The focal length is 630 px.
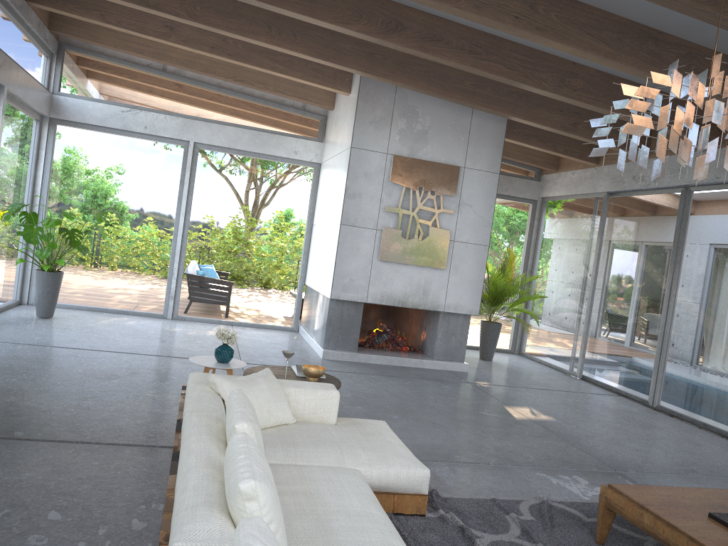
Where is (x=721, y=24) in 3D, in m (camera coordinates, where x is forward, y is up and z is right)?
(4.33, 1.70, 2.46)

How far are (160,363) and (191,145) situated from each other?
4.11 meters

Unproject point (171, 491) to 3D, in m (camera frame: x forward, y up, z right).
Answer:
(2.44, -0.85, -0.74)

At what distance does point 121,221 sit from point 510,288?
19.0 ft

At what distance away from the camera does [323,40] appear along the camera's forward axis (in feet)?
23.2

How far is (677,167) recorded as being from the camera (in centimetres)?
770

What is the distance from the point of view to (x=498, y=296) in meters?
9.64

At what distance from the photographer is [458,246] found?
8299 millimetres

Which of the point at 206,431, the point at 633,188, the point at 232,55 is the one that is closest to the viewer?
the point at 206,431

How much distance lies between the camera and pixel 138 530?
296 cm

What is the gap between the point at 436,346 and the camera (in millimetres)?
8465

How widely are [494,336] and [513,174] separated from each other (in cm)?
290

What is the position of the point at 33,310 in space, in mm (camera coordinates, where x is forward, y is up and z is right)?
(8594, -509, -4511)

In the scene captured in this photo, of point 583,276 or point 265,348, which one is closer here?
point 265,348

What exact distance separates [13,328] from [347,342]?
3.92 metres

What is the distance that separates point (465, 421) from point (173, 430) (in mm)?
2665

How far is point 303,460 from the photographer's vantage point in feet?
11.1

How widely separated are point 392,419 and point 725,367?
153 inches

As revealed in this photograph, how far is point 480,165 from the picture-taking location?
8289 mm

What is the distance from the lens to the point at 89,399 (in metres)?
4.88

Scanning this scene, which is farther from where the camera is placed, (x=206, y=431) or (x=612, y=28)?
(x=612, y=28)

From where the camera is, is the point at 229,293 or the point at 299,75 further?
the point at 229,293

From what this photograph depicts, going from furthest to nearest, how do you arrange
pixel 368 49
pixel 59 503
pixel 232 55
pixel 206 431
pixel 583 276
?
pixel 583 276, pixel 232 55, pixel 368 49, pixel 59 503, pixel 206 431
